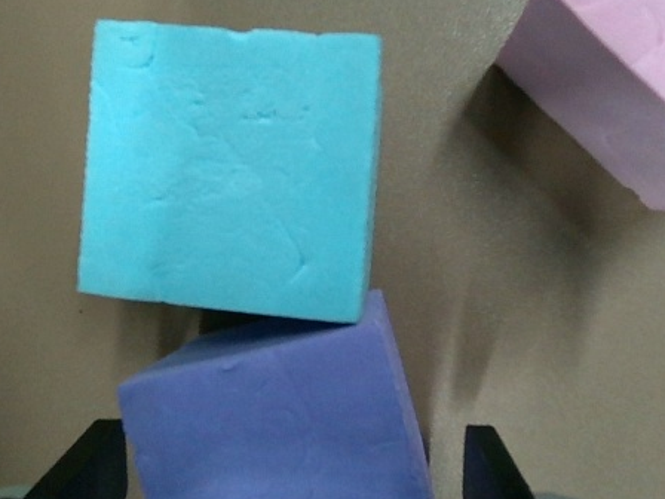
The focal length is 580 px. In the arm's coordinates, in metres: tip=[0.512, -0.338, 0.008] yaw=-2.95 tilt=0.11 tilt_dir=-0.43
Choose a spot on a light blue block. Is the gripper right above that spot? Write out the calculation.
Light blue block: pixel (230, 177)
Going straight down, the gripper lands at: (296, 454)
Offset right in the image ≈ -0.005 m
Offset up in the image ≈ 0.075 m
Image right, in the arm's axes = (cos(yaw), sin(yaw)) = (cos(-2.95), sin(-2.95)) = (-0.982, -0.190)
Image up, in the arm's axes = (-sin(yaw), cos(yaw)) = (0.190, -0.982)
Move = offset right × image right + offset up × image up = -0.005 × (-0.982, -0.190) + 0.075 × (0.190, -0.982) = (0.019, -0.073) m
New position = tip + move = (0.512, -0.338) + (0.019, -0.073) = (0.531, -0.411) m
Length of the move = √(0.019² + (-0.073)²) = 0.075 m
Lined up (within 0.02 m)? 0.075 ≥ 0.02, so no
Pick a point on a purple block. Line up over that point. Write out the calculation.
Purple block: pixel (273, 434)
Going straight down, the gripper lands at: (296, 454)
Offset right in the image ≈ 0.002 m
Offset up in the image ≈ 0.022 m
Image right, in the arm's axes = (cos(yaw), sin(yaw)) = (cos(-2.95), sin(-2.95)) = (-0.982, -0.190)
Image up, in the arm's axes = (-sin(yaw), cos(yaw)) = (0.190, -0.982)
Move = offset right × image right + offset up × image up = 0.002 × (-0.982, -0.190) + 0.022 × (0.190, -0.982) = (0.002, -0.022) m
New position = tip + move = (0.512, -0.338) + (0.002, -0.022) = (0.514, -0.360) m
Length of the move = √(0.002² + (-0.022)²) = 0.022 m
Already lined up (within 0.02 m)? 0.022 ≥ 0.02, so no
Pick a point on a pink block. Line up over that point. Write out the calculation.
Pink block: pixel (656, 40)
Going straight down, the gripper lands at: (296, 454)
Offset right in the image ≈ 0.079 m
Offset up in the image ≈ 0.100 m
Image right, in the arm's axes = (cos(yaw), sin(yaw)) = (cos(-2.95), sin(-2.95)) = (-0.982, -0.190)
Image up, in the arm's axes = (-sin(yaw), cos(yaw)) = (0.190, -0.982)
Move = offset right × image right + offset up × image up = 0.079 × (-0.982, -0.190) + 0.100 × (0.190, -0.982) = (-0.059, -0.113) m
New position = tip + move = (0.512, -0.338) + (-0.059, -0.113) = (0.453, -0.451) m
Length of the move = √((-0.059)² + (-0.113)²) = 0.127 m
Already lined up (within 0.02 m)? 0.127 ≥ 0.02, so no
